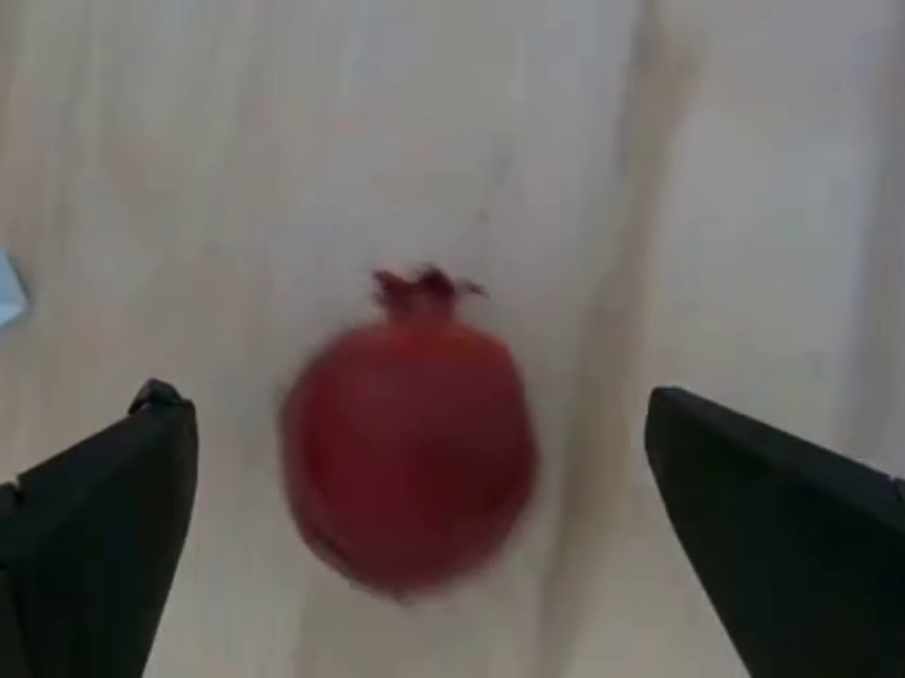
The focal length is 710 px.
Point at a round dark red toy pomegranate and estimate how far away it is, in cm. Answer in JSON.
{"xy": [411, 453], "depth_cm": 10.6}
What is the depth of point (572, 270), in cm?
14.3
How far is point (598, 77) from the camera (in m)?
0.145
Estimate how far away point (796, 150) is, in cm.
13.7
